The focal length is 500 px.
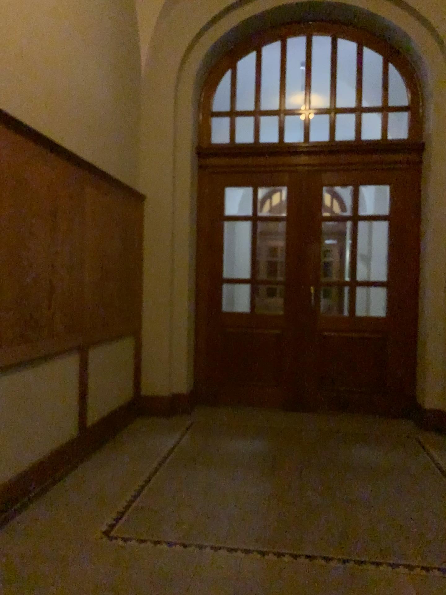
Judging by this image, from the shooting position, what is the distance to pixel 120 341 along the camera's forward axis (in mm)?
4672

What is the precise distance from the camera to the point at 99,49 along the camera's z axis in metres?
3.99

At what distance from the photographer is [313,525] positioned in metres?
2.81

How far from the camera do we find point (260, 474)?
3.53 meters

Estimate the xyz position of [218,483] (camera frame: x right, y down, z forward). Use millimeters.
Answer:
(-25, 1290, 3348)

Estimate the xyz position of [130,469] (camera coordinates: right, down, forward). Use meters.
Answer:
(-0.66, 1.27, 3.56)

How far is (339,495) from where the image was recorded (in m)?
3.22

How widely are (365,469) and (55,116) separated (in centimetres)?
329

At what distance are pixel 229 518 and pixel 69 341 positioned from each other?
162 cm

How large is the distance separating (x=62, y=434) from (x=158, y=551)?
51.6 inches

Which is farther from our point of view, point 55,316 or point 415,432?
point 415,432

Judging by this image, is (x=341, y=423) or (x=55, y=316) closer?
(x=55, y=316)

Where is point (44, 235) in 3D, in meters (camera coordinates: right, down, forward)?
(-1.11, -0.35, 3.12)

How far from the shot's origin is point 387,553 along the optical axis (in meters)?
2.55

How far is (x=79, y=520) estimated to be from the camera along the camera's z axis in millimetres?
2791

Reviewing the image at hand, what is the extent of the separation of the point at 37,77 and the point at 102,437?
9.09 ft

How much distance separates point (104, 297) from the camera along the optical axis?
4176 millimetres

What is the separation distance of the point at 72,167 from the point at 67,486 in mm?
2162

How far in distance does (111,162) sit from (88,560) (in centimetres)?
314

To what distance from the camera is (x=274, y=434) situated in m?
4.45
